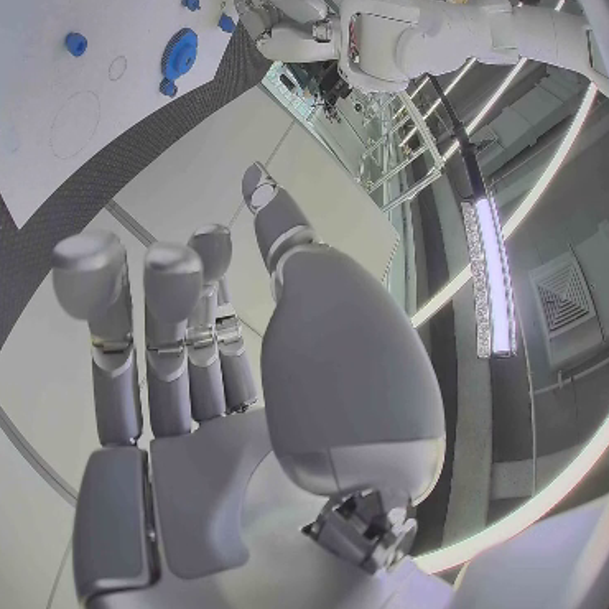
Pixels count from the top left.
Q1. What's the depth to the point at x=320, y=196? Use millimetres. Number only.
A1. 1169

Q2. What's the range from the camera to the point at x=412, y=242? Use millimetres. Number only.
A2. 2529

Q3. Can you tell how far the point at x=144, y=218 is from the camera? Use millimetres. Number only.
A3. 816

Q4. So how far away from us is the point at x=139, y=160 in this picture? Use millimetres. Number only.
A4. 247

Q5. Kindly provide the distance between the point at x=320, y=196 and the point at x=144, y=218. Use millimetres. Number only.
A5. 916

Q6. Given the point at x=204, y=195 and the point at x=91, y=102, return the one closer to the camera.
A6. point at x=91, y=102

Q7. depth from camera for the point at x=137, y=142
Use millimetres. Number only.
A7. 213

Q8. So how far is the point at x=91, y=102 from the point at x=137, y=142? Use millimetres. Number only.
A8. 135

